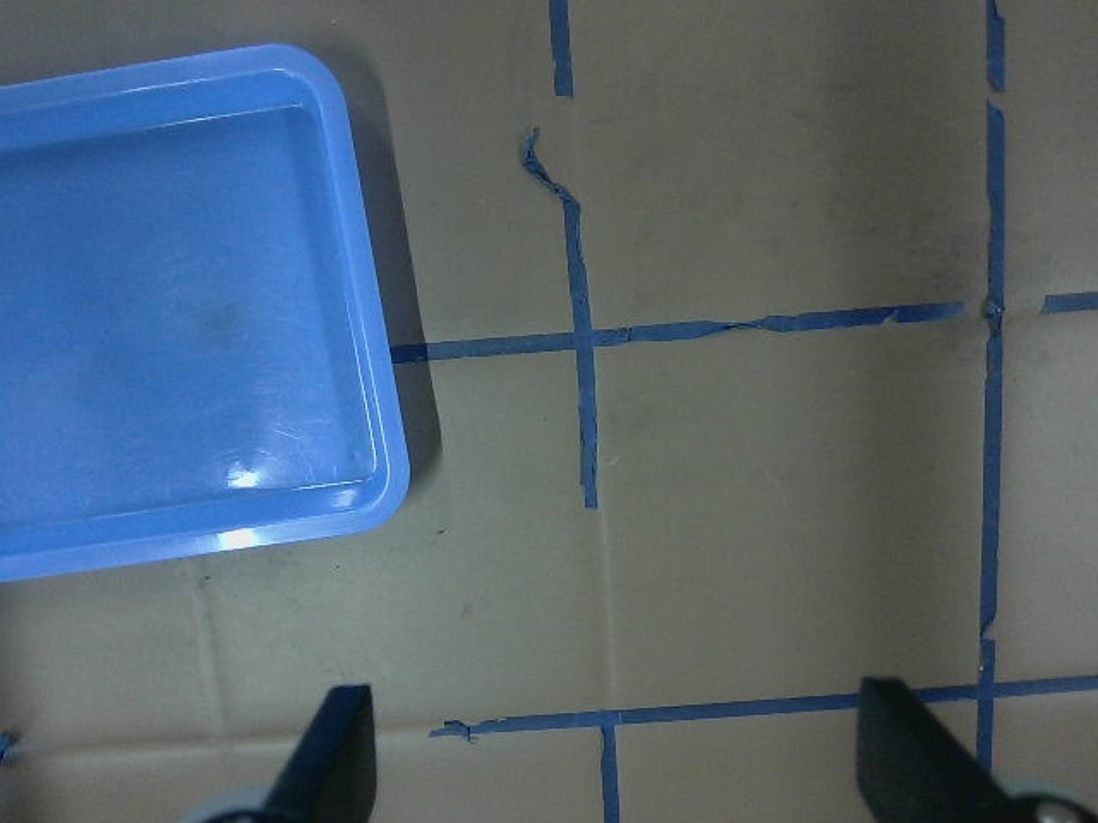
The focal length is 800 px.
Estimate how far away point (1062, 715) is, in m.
0.502
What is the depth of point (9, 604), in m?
0.497
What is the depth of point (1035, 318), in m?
0.460
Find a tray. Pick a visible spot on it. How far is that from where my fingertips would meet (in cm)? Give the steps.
Where the fingertips would meet: at (611, 698), depth ≈ 16.0 cm
Tray: at (174, 309), depth ≈ 46.3 cm
Forward = object depth - fingertip depth = 46.3 - 16.0 = 30.3 cm
Right of the fingertips ≈ -23.1 cm
Down from the fingertips ≈ -11.7 cm
Straight-line distance = √(forward² + right² + down²) = √(30.3² + (-23.1)² + (-11.7)²) = 39.9 cm
